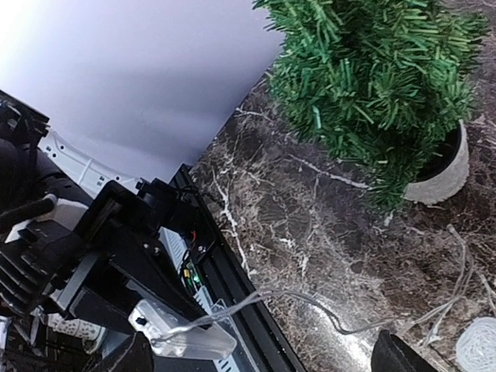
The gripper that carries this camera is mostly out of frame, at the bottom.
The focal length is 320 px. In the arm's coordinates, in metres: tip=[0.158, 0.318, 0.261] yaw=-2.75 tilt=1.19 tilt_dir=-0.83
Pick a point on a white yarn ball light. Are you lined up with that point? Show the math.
White yarn ball light: pixel (485, 345)
Going straight down, the gripper lands at: (436, 361)
Error right in the picture ≈ 0.051 m
Error up in the picture ≈ 0.001 m
Picture right, in the arm's axes = (cos(yaw), sin(yaw)) = (cos(-2.75), sin(-2.75)) = (-0.924, -0.382)
Picture up, in the arm's axes = (-sin(yaw), cos(yaw)) = (0.382, -0.924)
Move = error right × picture right + error up × picture up = 0.051 × (-0.924, -0.382) + 0.001 × (0.382, -0.924) = (-0.047, -0.020) m
Target = tip + move = (0.158, 0.318) + (-0.047, -0.020) = (0.111, 0.298) m
Length of the move = √((-0.047)² + (-0.020)²) = 0.051 m
Lined up (within 0.02 m)? 0.051 ≥ 0.02, so no
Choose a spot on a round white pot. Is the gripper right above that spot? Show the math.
Round white pot: pixel (433, 190)
Going straight down, the gripper lands at: (436, 361)
Error right in the picture ≈ 0.042 m
Error up in the picture ≈ 0.157 m
Picture right, in the arm's axes = (cos(yaw), sin(yaw)) = (cos(-2.75), sin(-2.75)) = (-0.924, -0.382)
Picture up, in the arm's axes = (-sin(yaw), cos(yaw)) = (0.382, -0.924)
Move = error right × picture right + error up × picture up = 0.042 × (-0.924, -0.382) + 0.157 × (0.382, -0.924) = (0.021, -0.161) m
Target = tip + move = (0.158, 0.318) + (0.021, -0.161) = (0.179, 0.157) m
Length of the move = √(0.021² + (-0.161)²) = 0.162 m
Lined up (within 0.02 m)? 0.162 ≥ 0.02, so no
